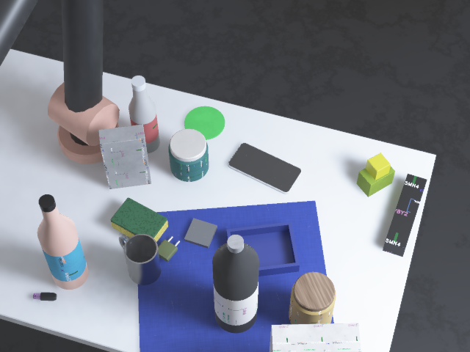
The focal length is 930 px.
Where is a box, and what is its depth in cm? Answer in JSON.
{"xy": [405, 215], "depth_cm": 202.5}
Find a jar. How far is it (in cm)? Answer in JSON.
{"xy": [189, 155], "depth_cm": 204.2}
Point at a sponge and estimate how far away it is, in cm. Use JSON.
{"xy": [139, 220], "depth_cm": 202.2}
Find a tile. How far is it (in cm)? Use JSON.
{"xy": [200, 233], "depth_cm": 203.2}
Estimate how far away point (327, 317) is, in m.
1.859
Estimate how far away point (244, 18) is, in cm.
321.4
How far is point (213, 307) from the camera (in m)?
1.947
